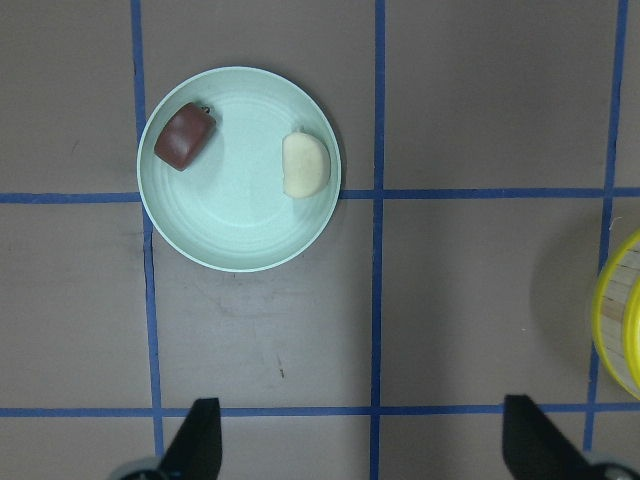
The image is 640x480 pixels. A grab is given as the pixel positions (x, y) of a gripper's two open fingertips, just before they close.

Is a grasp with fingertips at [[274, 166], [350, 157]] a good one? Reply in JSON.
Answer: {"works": true}

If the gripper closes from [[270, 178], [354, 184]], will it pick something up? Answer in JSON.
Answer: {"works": true}

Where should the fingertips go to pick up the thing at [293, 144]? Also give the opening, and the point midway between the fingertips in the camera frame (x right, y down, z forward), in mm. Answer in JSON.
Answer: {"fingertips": [[269, 174], [356, 175]], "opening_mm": 88, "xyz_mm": [-12, -65, 468]}

